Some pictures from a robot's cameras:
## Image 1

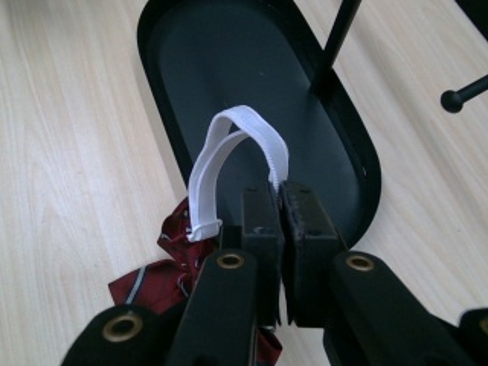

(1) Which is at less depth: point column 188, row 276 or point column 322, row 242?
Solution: point column 322, row 242
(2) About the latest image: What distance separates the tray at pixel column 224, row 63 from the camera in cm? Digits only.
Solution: 32.1
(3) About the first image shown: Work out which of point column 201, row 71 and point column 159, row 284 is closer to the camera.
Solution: point column 159, row 284
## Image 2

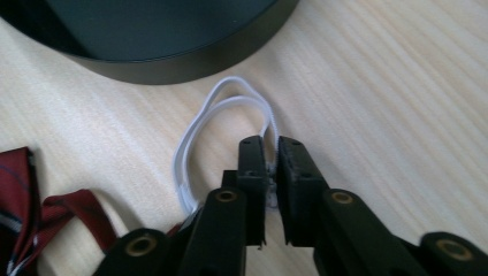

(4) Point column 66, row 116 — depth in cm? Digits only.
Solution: 11.8
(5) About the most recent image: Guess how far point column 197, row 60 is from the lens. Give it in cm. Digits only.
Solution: 10.0
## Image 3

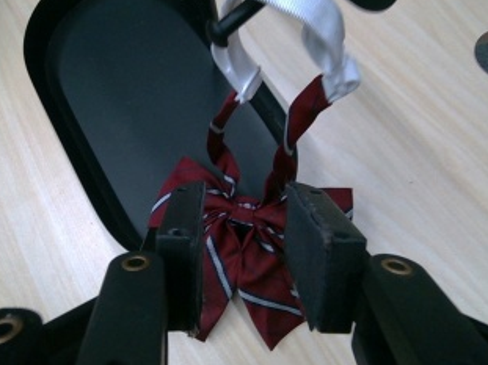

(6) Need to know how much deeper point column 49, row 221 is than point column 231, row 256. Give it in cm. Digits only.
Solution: 4.6
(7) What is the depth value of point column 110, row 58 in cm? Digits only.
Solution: 30.1
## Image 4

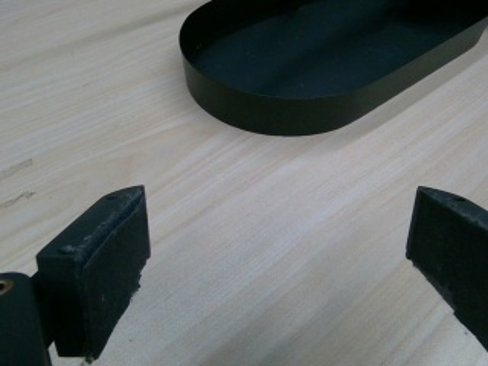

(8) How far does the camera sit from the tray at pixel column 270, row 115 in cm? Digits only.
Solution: 20.7
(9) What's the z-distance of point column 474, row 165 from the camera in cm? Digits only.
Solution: 20.0
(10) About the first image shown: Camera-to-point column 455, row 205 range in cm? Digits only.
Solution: 29.2
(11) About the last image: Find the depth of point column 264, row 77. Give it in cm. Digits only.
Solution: 25.3
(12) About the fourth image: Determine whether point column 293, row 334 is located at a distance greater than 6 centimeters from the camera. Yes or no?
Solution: Yes
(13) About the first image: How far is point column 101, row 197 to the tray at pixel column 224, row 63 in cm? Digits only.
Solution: 16.9
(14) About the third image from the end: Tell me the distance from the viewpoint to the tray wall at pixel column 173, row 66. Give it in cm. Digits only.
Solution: 9.8
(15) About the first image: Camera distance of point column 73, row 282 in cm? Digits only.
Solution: 26.0
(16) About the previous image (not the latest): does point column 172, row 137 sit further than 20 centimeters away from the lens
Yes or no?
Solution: Yes
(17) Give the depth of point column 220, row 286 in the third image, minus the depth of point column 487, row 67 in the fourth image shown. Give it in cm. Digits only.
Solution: -4.1
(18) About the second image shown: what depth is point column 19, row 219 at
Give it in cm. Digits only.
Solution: 11.1
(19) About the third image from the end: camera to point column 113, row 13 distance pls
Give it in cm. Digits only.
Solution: 12.0
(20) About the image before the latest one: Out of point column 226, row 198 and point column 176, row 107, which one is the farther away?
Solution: point column 176, row 107
